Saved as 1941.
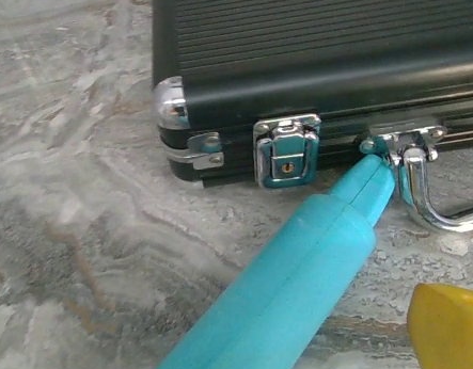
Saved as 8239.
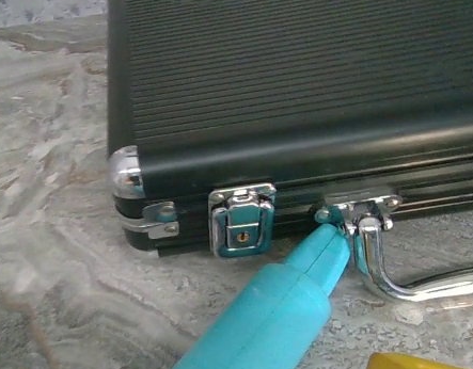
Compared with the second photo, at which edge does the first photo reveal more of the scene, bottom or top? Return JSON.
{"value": "bottom"}

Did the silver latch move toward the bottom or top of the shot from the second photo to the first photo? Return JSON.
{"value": "top"}

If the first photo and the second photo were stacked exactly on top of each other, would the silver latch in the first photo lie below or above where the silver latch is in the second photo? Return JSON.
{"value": "above"}

